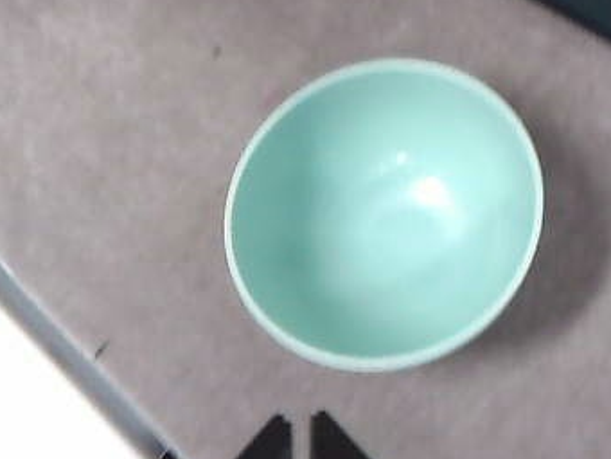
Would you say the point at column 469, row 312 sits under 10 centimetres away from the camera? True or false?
False
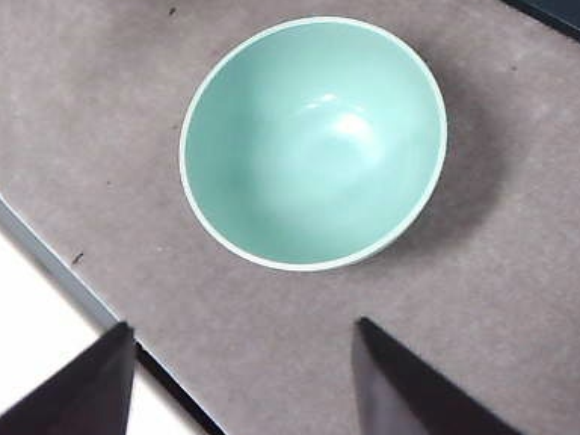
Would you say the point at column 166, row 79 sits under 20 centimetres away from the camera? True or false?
False
